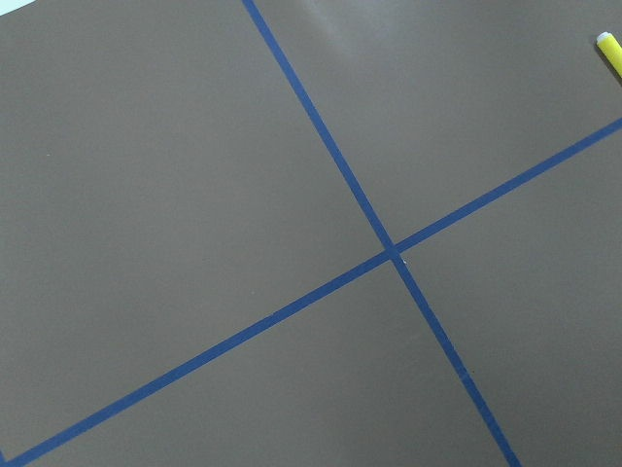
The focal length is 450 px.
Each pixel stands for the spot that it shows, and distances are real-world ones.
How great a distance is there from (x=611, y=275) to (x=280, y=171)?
0.355 metres

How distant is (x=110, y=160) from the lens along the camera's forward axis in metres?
0.442

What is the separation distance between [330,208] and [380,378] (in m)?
0.171

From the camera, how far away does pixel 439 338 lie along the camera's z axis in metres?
0.440

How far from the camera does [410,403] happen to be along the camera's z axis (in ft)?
1.406

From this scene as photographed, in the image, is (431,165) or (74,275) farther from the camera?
(431,165)

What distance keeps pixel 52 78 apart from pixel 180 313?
269mm

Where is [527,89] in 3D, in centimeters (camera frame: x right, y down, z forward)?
(23.3, -15.7, 48.5)

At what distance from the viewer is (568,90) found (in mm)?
489

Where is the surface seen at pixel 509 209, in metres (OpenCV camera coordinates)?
(0.204, -0.026, 0.464)

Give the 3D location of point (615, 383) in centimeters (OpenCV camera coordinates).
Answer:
(30.2, 14.7, 44.5)

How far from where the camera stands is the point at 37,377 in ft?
1.342

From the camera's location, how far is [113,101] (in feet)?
1.480

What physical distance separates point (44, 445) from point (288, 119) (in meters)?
0.379

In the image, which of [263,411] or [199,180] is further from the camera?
[199,180]

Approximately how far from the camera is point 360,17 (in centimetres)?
48.3

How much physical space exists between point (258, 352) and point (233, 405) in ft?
0.170

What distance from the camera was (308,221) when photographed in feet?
1.468

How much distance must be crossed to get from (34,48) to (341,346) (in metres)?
0.428

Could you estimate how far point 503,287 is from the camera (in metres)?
0.451

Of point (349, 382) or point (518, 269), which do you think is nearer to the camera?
point (349, 382)
